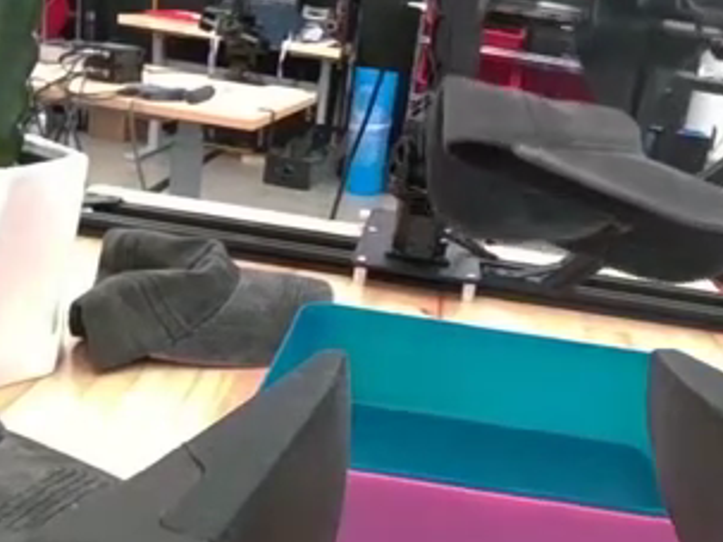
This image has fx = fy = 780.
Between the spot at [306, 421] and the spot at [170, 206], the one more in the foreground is the spot at [306, 421].
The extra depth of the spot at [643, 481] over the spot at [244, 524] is 424 mm.
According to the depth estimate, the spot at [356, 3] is 4035 mm from the camera.
